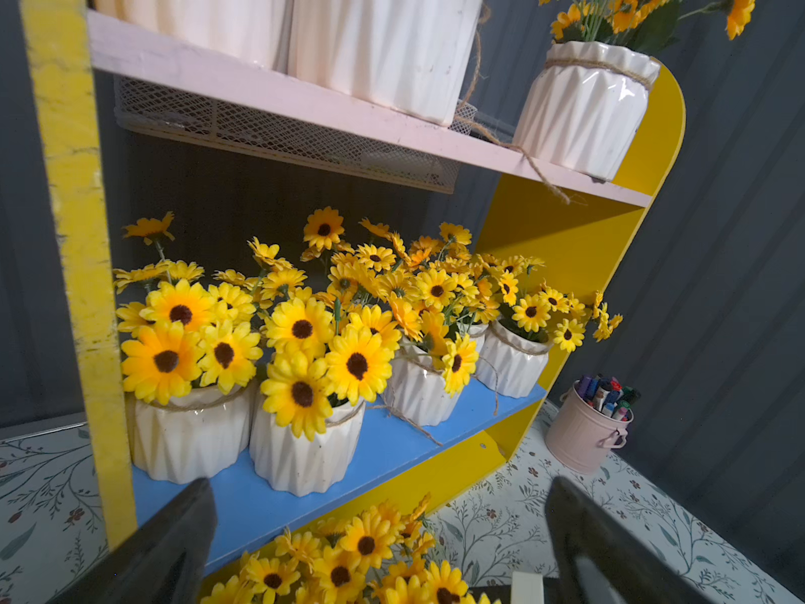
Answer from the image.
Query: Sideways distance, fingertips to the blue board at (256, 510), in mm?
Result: Left by 91 mm.
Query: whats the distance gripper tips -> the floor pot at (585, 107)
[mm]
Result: 292 mm.
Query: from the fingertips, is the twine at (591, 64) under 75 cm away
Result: Yes.
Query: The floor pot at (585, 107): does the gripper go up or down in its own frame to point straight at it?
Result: Up.
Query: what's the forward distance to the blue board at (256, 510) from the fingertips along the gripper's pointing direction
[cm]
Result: 10 cm.
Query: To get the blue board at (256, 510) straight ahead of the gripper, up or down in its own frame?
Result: Down.
